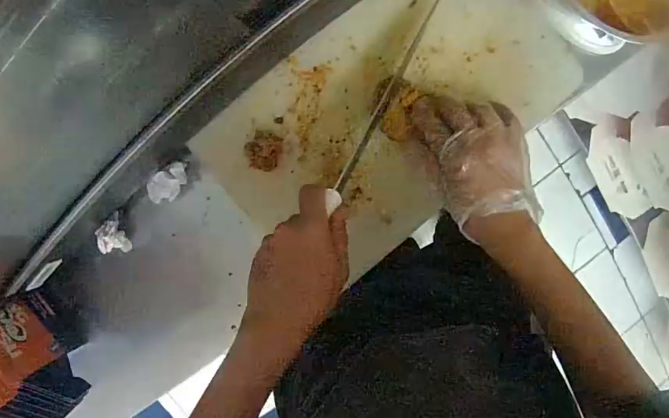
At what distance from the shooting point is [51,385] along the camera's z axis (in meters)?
0.46

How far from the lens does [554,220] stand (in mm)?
1358

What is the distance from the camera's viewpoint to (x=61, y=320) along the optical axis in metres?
0.55

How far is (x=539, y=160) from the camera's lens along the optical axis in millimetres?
1309

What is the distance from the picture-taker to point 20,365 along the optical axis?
1.435 feet

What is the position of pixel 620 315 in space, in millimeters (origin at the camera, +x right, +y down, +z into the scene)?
(963, 337, 1370)

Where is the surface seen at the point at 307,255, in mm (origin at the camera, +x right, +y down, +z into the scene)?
(-23, 39, 400)

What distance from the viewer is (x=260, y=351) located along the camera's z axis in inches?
14.43

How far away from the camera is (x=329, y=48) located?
0.49m

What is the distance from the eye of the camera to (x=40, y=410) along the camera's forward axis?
1.340 ft

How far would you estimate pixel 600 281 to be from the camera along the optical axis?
1375 mm
